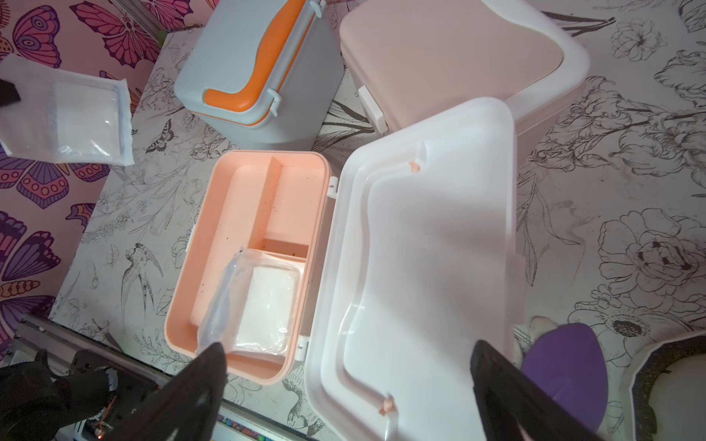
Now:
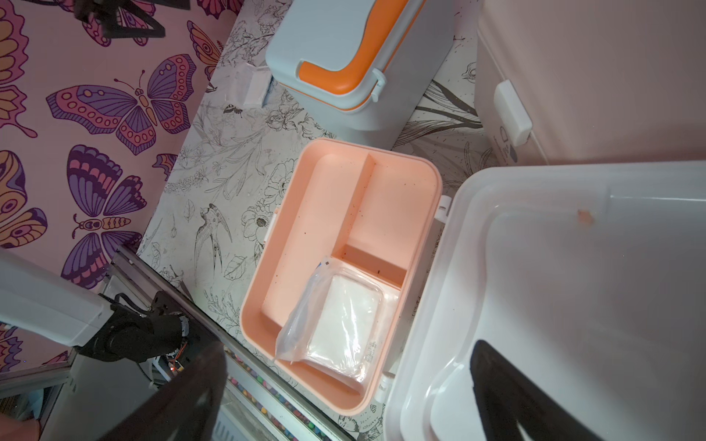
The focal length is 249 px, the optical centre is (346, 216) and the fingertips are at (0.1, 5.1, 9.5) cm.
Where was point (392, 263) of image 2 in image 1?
[305, 244]
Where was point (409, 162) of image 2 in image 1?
[304, 157]
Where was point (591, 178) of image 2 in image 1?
[413, 137]
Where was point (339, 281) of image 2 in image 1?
[259, 271]
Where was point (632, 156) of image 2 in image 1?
[433, 113]
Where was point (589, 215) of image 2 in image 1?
[415, 163]
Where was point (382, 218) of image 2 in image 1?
[292, 209]
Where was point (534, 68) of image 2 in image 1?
[374, 74]
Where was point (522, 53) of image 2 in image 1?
[366, 64]
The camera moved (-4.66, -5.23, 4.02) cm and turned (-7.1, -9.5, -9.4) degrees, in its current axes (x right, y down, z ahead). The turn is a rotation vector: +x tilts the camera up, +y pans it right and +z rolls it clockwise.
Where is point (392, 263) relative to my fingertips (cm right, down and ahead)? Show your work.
Same point in image 1: (305, 244)
Lens distortion: small
Without the rotation = (305, 244) rotated by (7.1, 9.5, 9.4) degrees = (345, 209)
Parallax in y = 209 - 263 = -54 px
Pixels from centre = 209 - 216 = -7 px
Depth = (focal length × move down - pixels from centre × move ahead) / parallax = (249 × (-5.23) - (-7) × 4.02) / (-54) = (-1302.27 - (-28.14)) / (-54) = -1274.13 / (-54) = 23.6 cm
Right of the camera ≈ 4.4 cm
Down from the camera ≈ 4.2 cm
Offset = (right, down, depth) - fingertips = (4.4, 4.2, 23.6) - (0.1, 5.1, 9.5) = (4.3, -0.9, 14.1) cm
Between the fingers? no
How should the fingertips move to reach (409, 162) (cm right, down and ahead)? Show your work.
Same point in image 1: (304, 157)
Lens distortion: small
Without the rotation = (304, 157) rotated by (7.1, 9.5, 9.4) degrees = (358, 121)
Parallax in x = 358 - 409 = -51 px
Pixels from centre = 358 - 346 = 12 px
Depth = (focal length × move right - pixels from centre × move ahead) / parallax = (249 × (-4.66) - 12 × 4.02) / (-51) = (-1160.34 - 48.24) / (-51) = -1208.58 / (-51) = 23.7 cm
Right of the camera ≈ 6.0 cm
Down from the camera ≈ -4.8 cm
Offset = (right, down, depth) - fingertips = (6.0, -4.8, 23.7) - (0.1, 5.1, 9.5) = (5.9, -9.9, 14.2) cm
Between the fingers? no
